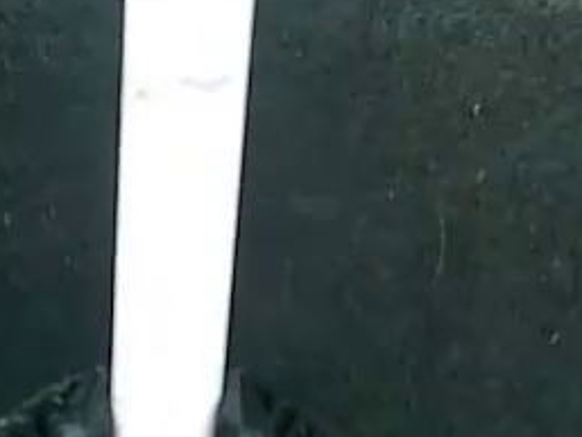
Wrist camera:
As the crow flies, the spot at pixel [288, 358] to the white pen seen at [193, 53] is 3 in.
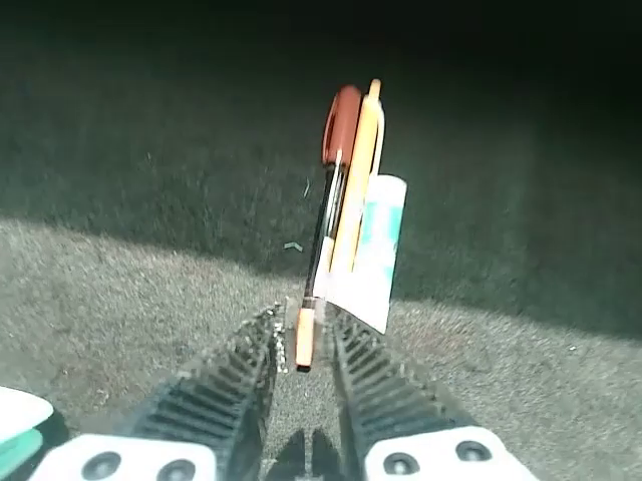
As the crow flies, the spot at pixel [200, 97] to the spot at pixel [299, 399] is 7 in.
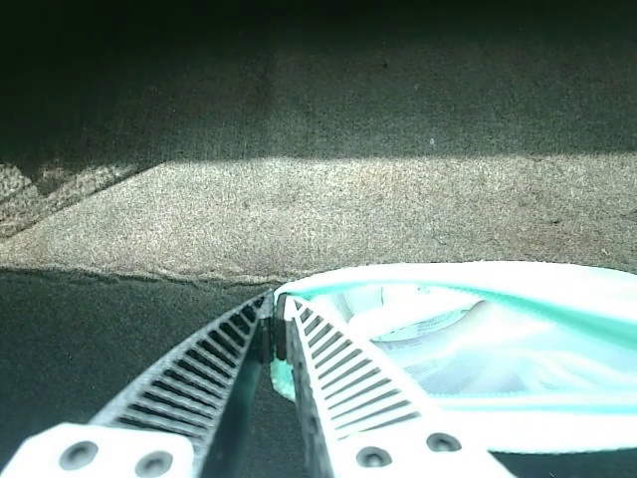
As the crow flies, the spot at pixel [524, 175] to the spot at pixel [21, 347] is 14 in.
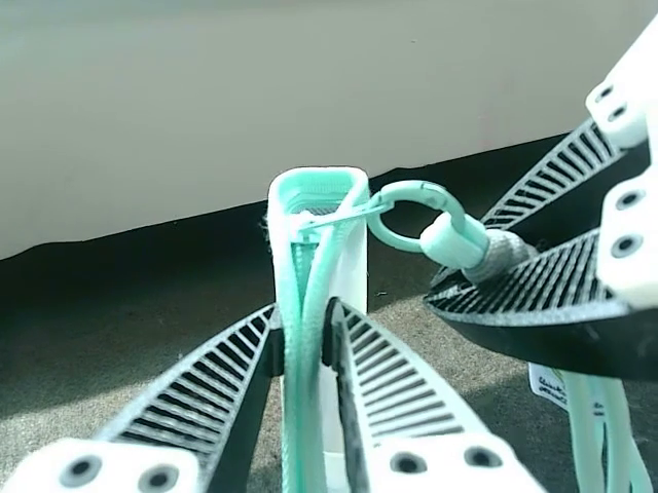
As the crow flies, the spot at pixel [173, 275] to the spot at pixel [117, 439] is 14 in.
